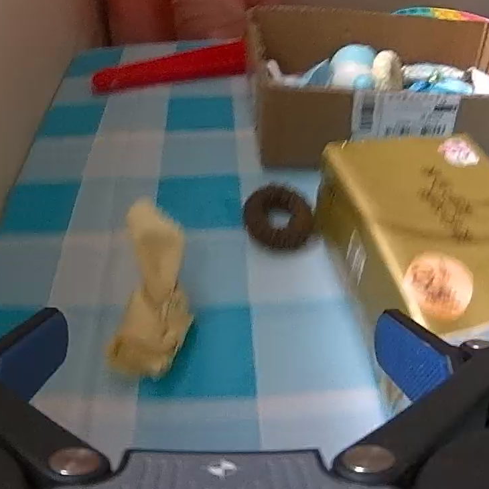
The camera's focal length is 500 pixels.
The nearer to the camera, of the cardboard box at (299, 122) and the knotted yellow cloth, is the knotted yellow cloth.
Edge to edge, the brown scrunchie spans 4 centimetres.
